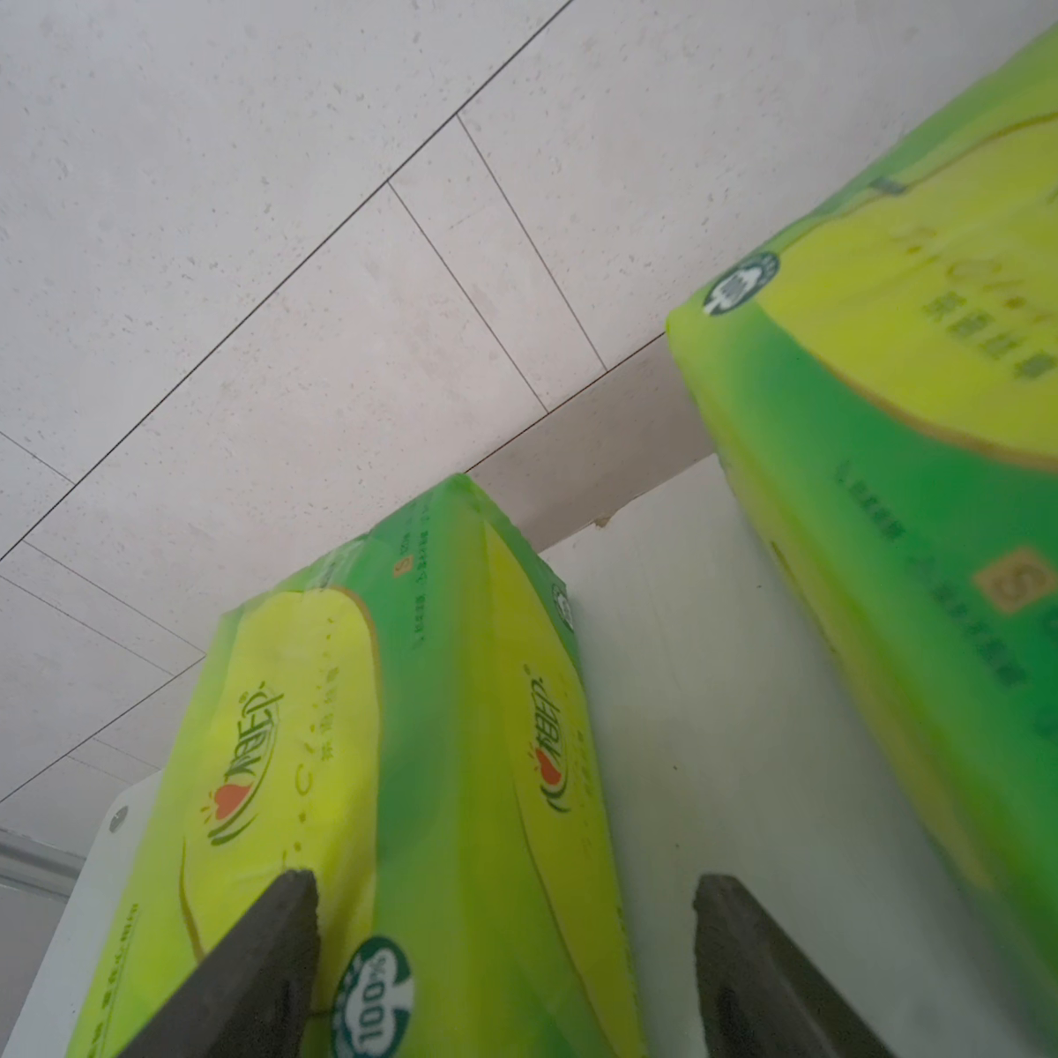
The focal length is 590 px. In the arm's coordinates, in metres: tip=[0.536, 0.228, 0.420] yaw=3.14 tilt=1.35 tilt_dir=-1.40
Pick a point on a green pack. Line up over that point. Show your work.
Green pack: at (383, 751)
Spot straight below the gripper: (504, 898)
Error right in the picture ≈ -0.017 m
Error up in the picture ≈ 0.023 m
Picture right, in the arm's axes = (cos(yaw), sin(yaw)) = (cos(3.14), sin(3.14)) = (-1.000, 0.002)
Picture up, in the arm's axes = (-sin(yaw), cos(yaw)) = (-0.002, -1.000)
Move = error right * picture right + error up * picture up = -0.017 * (-1.000, 0.002) + 0.023 * (-0.002, -1.000) = (0.017, -0.023) m
New position = tip + move = (0.536, 0.228) + (0.017, -0.023) = (0.553, 0.205) m
Length of the move = sqrt(0.017^2 + (-0.023)^2) = 0.029 m
Lined up already (within 0.02 m)? 0.029 >= 0.02, so no
